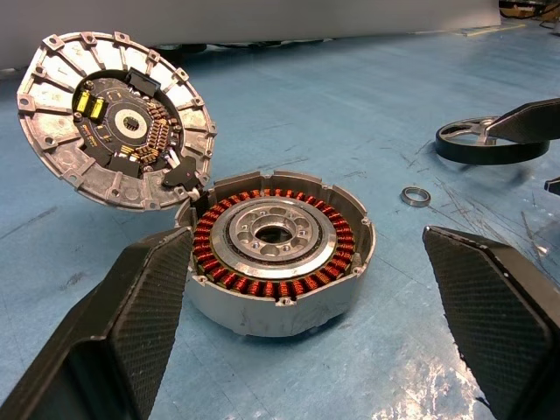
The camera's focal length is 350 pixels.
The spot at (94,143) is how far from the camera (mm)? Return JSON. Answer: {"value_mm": 157}
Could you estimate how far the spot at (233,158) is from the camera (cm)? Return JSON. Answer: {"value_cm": 27.1}
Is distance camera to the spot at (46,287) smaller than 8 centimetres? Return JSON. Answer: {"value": false}
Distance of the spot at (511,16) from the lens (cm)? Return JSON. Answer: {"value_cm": 113.6}
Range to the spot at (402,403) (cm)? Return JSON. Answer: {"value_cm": 12.5}
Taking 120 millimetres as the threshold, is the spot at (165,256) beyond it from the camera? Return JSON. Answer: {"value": false}
